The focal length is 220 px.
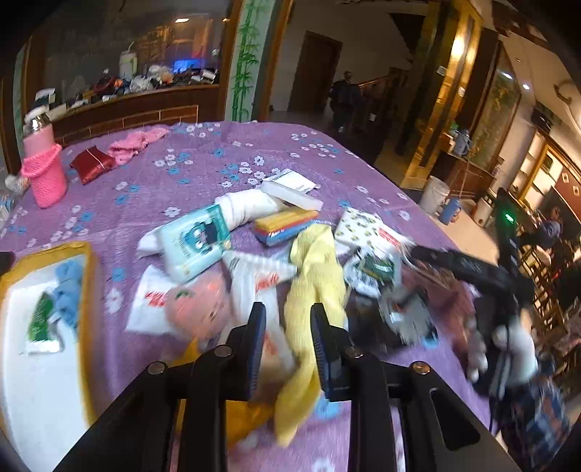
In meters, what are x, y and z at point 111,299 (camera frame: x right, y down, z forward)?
(-0.174, 0.048, 0.167)

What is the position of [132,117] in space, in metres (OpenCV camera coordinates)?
(-0.750, -0.646, 0.742)

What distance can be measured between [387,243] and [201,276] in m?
0.252

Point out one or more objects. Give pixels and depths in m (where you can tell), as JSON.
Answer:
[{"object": "towel", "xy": [316, 269], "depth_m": 0.199}, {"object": "tray", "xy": [48, 254]}, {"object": "sponge block", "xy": [283, 223], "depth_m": 0.261}, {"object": "tissue pack", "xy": [193, 247], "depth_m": 0.195}, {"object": "bottle", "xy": [42, 163]}]

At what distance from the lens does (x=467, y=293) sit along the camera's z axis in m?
0.267

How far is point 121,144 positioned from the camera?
33.4cm

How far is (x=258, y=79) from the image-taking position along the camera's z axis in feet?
3.366

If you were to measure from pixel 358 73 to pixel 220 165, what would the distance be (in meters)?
4.953

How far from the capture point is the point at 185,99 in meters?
0.838

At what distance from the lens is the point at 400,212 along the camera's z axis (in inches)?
15.25

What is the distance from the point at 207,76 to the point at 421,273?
122.1 centimetres

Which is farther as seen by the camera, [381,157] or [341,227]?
[381,157]

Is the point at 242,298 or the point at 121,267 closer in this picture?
the point at 242,298

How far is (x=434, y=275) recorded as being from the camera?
9.24 inches

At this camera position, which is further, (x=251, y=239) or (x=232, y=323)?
(x=251, y=239)

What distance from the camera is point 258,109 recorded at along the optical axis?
44.79 inches

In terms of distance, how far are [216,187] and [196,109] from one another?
3.000ft

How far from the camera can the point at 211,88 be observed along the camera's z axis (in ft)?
2.827
